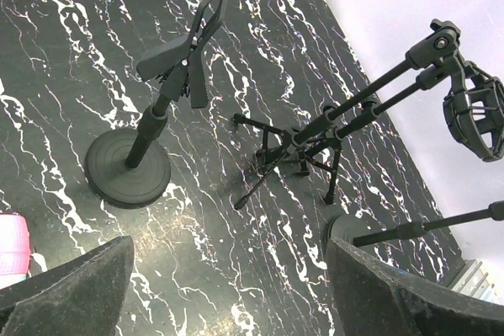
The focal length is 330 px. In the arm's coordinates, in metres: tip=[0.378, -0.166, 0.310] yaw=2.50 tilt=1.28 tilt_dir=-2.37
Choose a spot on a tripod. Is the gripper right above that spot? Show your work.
Tripod: pixel (474, 111)
Spot straight below the gripper: (117, 296)
Error right in the picture ~ 0.256 m
Error up in the picture ~ 0.157 m
Picture right, in the arm's axes = (cos(yaw), sin(yaw)) = (cos(2.50), sin(2.50)) = (-0.801, 0.598)
Picture up, in the arm's axes = (-sin(yaw), cos(yaw)) = (-0.598, -0.801)
Move = error right * picture right + error up * picture up = 0.256 * (-0.801, 0.598) + 0.157 * (-0.598, -0.801) = (-0.299, 0.027) m
New position = tip + move = (0.378, -0.166) + (-0.299, 0.027) = (0.079, -0.139) m
Distance to move = sqrt((-0.299)**2 + 0.027**2) = 0.300 m
Lined up (within 0.02 m)? 0.300 >= 0.02, so no
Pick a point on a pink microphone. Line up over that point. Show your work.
Pink microphone: pixel (2, 254)
Spot straight below the gripper: (117, 296)
Error right in the picture ~ -0.119 m
Error up in the picture ~ 0.030 m
Picture right, in the arm's axes = (cos(yaw), sin(yaw)) = (cos(2.50), sin(2.50)) = (-0.801, 0.598)
Picture up, in the arm's axes = (-sin(yaw), cos(yaw)) = (-0.598, -0.801)
Move = error right * picture right + error up * picture up = -0.119 * (-0.801, 0.598) + 0.030 * (-0.598, -0.801) = (0.077, -0.095) m
New position = tip + move = (0.378, -0.166) + (0.077, -0.095) = (0.455, -0.261) m
Distance to move = sqrt(0.077**2 + (-0.095)**2) = 0.122 m
Lined up before moving (within 0.02 m)? 0.122 >= 0.02, so no
